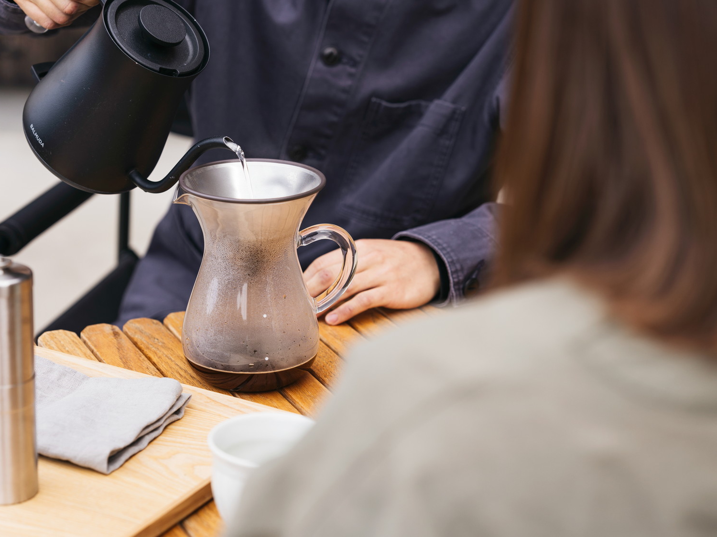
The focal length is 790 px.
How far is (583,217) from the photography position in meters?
0.37

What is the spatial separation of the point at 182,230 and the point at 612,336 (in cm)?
110

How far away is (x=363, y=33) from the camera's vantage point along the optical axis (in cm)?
121

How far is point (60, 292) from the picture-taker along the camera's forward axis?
2621 millimetres

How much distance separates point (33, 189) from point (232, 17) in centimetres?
227

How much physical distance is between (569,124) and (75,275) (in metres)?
2.62

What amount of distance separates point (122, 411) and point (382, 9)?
769 mm

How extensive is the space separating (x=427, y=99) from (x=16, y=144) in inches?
116

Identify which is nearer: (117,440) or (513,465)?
(513,465)

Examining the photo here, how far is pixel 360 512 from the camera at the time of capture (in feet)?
1.09

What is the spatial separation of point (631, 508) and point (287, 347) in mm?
509

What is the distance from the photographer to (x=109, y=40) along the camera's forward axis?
0.74 m

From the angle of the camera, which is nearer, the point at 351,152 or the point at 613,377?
the point at 613,377

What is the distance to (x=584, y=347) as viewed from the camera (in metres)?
0.31

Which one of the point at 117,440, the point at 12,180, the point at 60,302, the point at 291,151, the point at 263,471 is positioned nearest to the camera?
the point at 263,471

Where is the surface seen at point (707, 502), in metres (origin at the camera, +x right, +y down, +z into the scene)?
(0.14, 0.09, 0.31)

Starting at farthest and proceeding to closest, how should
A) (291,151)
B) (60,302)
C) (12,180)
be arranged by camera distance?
(12,180) → (60,302) → (291,151)

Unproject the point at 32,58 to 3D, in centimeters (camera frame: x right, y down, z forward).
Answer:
(-163, -105, 396)

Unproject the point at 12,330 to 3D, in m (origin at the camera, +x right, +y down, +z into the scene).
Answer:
(-0.23, 0.04, 0.52)

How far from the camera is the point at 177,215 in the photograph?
4.42 ft

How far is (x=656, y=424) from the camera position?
305mm

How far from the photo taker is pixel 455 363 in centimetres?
32

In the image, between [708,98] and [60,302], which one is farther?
[60,302]
